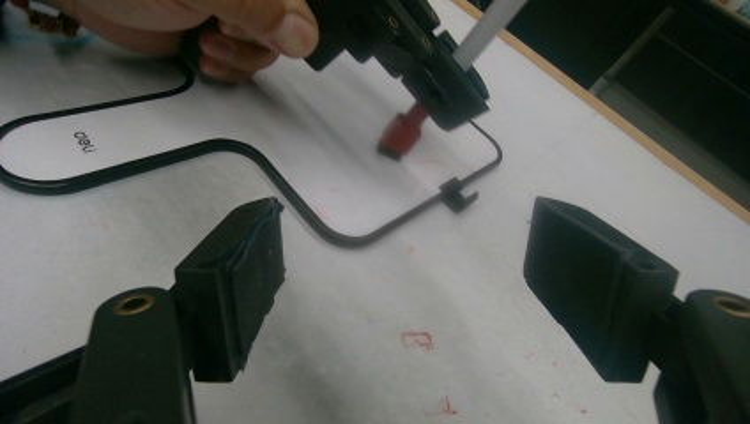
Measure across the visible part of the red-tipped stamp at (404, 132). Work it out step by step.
True size ≈ 1.6 cm
Opposite edges: (392, 123), (416, 141)
Size in pixels = √((416 − 392)² + (141 − 123)²) = 30 px
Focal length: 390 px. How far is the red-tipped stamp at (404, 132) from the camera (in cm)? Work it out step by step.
Distance = focal length × true size / size in pixels = 390 × 1.6 / 30 = 20.8 cm
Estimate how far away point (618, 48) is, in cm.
139.0
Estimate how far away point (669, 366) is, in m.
0.064
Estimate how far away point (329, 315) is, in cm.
15.4
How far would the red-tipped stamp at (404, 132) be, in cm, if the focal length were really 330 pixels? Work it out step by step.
Distance = focal length × true size / size in pixels = 330 × 1.6 / 30 = 17.6 cm
